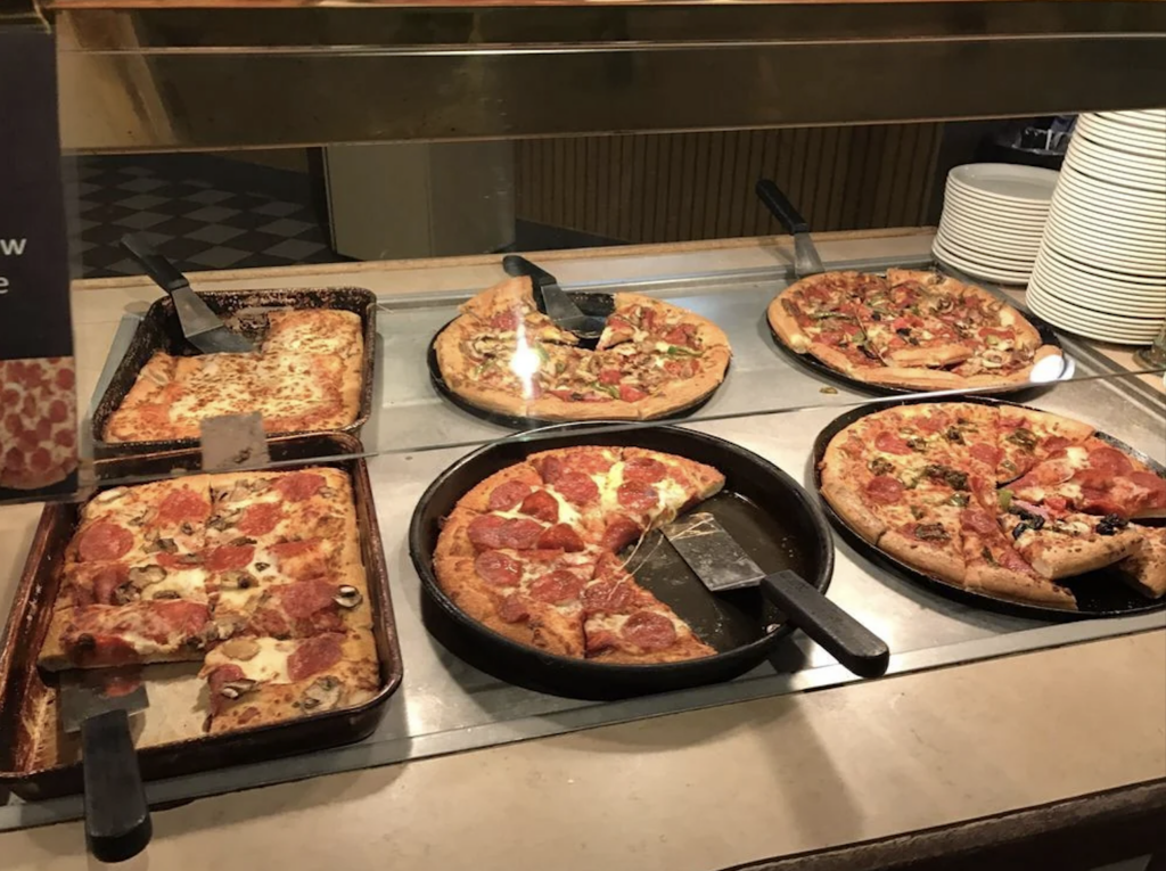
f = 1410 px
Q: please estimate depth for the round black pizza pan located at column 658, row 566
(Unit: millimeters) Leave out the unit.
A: 1306
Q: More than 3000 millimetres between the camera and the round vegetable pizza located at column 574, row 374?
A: No
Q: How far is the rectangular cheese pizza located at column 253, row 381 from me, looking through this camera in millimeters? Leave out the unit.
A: 1459
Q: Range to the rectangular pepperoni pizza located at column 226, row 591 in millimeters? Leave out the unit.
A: 1216
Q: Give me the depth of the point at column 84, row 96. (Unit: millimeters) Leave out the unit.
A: 912
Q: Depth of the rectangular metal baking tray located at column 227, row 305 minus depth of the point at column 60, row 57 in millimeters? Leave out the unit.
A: 647
